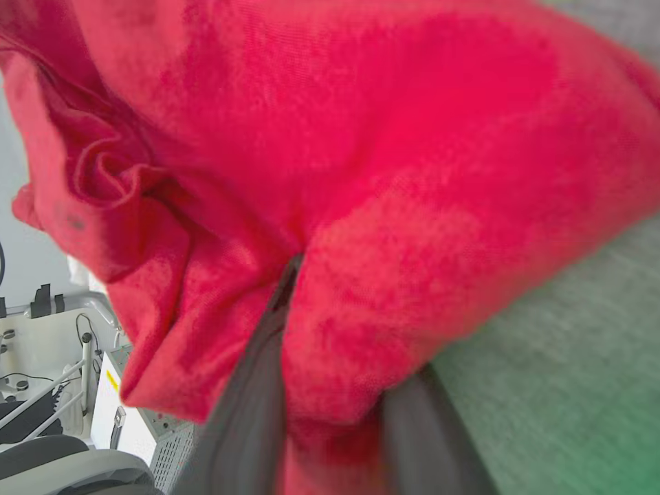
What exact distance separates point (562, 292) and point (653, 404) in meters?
0.023

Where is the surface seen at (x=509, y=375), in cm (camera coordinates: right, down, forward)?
(3.6, 2.6, 6.8)

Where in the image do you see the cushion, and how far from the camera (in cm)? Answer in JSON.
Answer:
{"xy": [614, 331], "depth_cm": 5.6}

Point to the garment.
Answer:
[372, 137]

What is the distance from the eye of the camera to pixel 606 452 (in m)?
0.060

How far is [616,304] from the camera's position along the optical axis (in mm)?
55

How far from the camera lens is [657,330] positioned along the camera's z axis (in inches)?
2.05

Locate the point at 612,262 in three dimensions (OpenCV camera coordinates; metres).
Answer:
(0.047, 0.002, 0.054)

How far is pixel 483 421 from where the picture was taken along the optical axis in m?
0.073

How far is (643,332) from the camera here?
2.10 inches

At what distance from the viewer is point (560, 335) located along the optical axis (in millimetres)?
61

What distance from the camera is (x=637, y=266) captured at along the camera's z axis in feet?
0.171

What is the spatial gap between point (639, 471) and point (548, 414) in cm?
1.6

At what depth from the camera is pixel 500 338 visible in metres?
0.067
